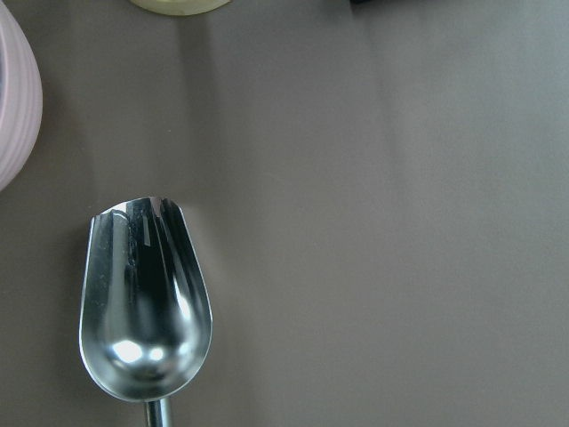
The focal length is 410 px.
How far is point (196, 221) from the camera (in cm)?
33.1
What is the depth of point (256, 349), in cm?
33.2
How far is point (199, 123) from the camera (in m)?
0.330
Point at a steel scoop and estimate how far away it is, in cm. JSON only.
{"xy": [147, 293], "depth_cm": 30.5}
